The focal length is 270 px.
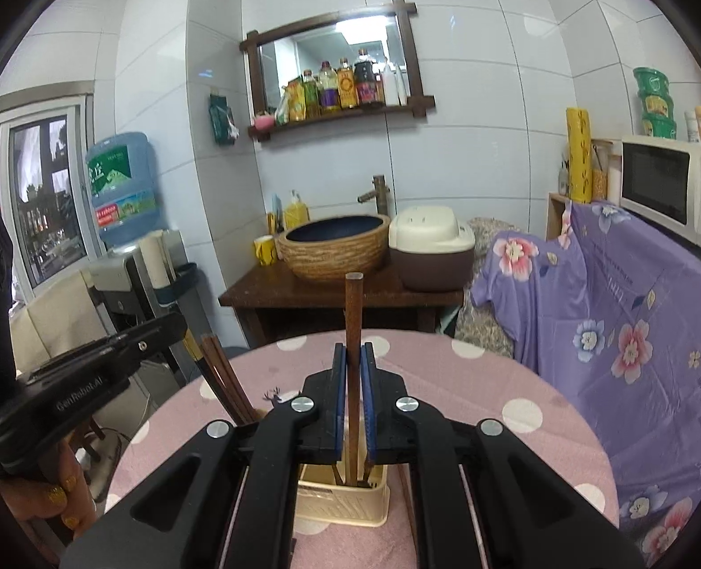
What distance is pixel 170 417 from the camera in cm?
39.7

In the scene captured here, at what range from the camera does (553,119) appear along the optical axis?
75.2cm

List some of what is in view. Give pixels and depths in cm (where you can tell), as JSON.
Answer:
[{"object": "holder", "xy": [344, 498], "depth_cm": 17.2}, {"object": "brown wooden chopstick", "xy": [354, 315], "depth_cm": 11.4}, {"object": "purple-draped counter", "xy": [620, 306]}]

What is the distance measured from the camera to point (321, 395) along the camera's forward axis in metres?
0.085

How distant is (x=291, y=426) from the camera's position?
0.068 m

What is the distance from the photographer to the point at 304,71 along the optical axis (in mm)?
822

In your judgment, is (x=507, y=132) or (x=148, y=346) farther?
(x=507, y=132)

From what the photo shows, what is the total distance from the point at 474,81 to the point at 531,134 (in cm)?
31.8

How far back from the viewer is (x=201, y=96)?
694 millimetres

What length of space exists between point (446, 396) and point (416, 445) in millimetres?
387

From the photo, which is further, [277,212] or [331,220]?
[277,212]

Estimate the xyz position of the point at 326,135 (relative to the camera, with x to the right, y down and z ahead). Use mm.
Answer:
(-100, -613, 1002)

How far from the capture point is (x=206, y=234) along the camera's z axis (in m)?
0.851

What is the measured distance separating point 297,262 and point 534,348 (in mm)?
730

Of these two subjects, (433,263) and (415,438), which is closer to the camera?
(415,438)

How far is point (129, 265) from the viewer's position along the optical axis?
0.643 m

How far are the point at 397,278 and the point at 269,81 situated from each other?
1027 millimetres

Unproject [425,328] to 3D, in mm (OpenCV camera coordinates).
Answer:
(224, 133, 797)
